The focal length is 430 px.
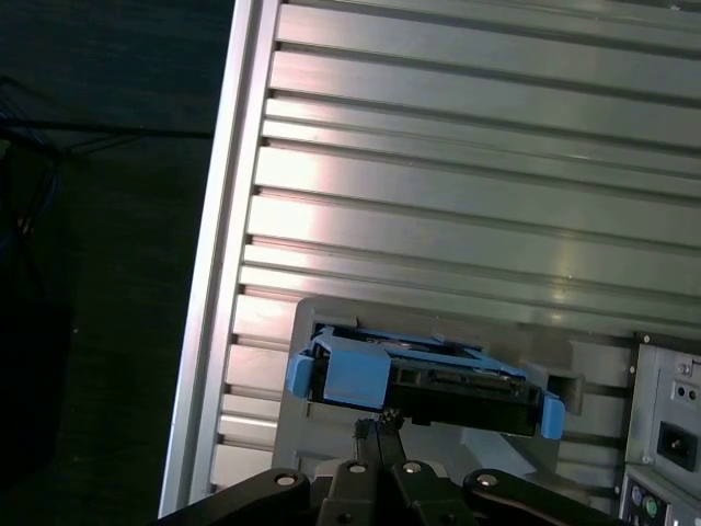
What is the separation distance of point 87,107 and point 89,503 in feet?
3.54

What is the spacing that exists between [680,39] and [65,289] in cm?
135.4

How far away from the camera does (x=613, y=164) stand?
346 millimetres

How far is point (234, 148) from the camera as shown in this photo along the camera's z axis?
0.35 metres

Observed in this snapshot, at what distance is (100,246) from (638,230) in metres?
1.24

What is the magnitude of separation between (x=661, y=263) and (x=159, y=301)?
3.703 ft

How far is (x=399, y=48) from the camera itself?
0.35 meters

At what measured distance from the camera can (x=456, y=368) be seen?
0.673 ft

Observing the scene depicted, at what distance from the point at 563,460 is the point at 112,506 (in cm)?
123.7

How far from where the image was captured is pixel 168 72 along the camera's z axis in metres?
1.21

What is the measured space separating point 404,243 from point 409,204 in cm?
3.2

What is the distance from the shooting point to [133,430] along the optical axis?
1151 mm

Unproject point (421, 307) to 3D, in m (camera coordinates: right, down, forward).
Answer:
(0.056, 0.031, 0.343)

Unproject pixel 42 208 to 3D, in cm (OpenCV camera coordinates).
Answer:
(-84.9, -16.2, 117.8)

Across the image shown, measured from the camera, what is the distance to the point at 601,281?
0.34 meters

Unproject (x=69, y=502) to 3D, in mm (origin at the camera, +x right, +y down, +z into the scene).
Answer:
(-751, 626, 1143)

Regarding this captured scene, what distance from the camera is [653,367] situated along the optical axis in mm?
328

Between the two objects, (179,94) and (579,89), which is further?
(179,94)

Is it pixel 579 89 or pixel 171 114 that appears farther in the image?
pixel 171 114

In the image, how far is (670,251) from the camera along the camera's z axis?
1.129 ft
